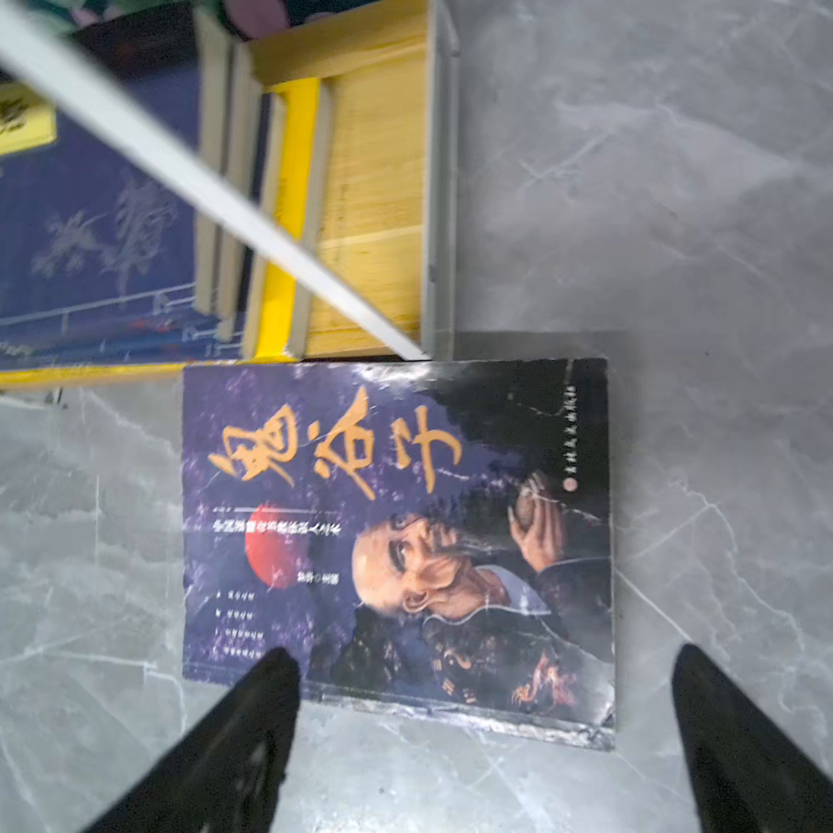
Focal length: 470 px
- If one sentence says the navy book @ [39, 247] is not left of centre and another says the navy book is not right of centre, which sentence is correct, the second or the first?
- the second
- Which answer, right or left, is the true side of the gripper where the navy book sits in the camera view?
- left
